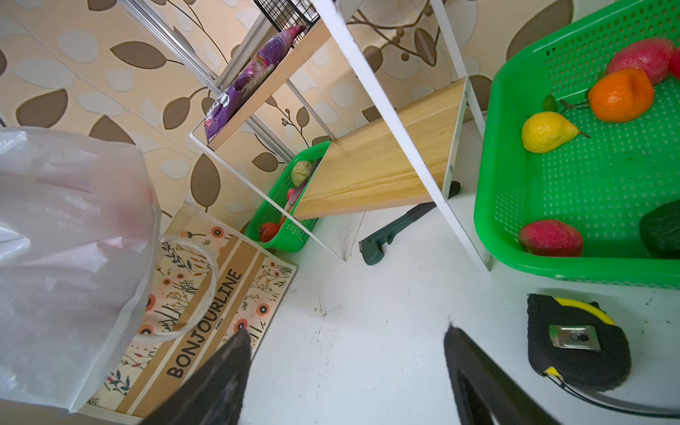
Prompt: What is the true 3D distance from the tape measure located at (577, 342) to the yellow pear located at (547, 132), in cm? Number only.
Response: 25.4

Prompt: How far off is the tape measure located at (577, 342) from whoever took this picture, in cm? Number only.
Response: 21.0

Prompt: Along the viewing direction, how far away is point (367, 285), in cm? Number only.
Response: 44.7

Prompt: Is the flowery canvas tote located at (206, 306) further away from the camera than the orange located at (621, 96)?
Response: Yes

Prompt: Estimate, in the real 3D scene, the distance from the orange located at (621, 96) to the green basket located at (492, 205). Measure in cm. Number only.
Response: 21.2

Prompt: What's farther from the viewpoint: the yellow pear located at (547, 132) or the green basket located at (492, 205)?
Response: yellow pear

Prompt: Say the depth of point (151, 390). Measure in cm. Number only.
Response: 43.7

